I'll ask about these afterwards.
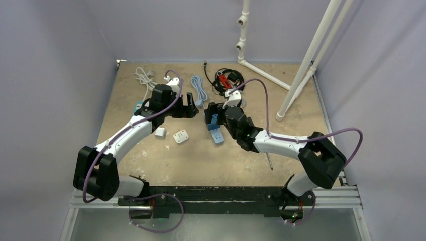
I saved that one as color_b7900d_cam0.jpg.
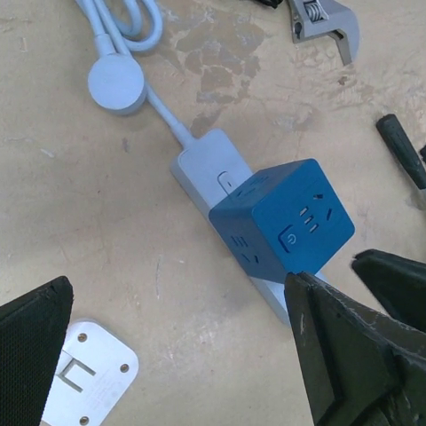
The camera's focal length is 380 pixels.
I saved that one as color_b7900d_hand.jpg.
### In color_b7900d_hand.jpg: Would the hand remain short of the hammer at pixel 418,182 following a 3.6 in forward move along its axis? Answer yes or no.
Yes.

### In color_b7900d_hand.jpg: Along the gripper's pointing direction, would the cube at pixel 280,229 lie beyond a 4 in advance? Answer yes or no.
No.

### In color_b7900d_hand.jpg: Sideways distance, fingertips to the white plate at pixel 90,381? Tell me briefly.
For the white plate at pixel 90,381: 3 in left.

